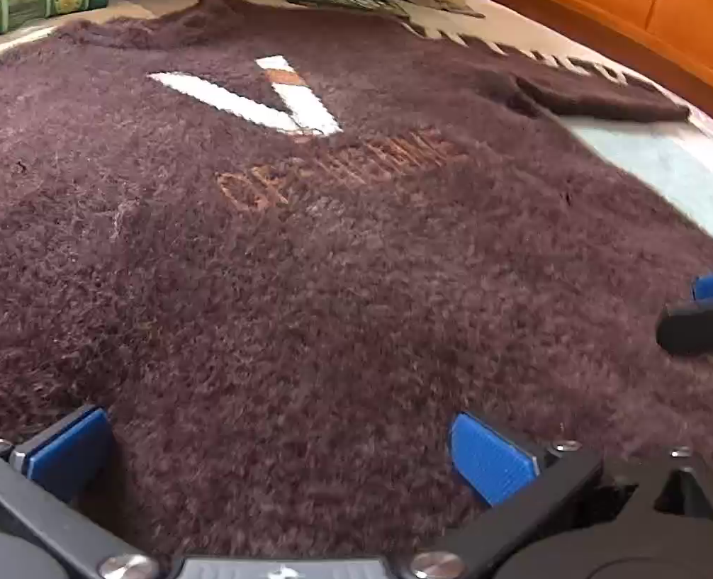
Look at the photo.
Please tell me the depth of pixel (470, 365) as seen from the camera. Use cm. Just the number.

18.0

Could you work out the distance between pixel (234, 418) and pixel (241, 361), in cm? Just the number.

2.1

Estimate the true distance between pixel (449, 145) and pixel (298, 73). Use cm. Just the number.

12.3

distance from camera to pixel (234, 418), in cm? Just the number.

14.4

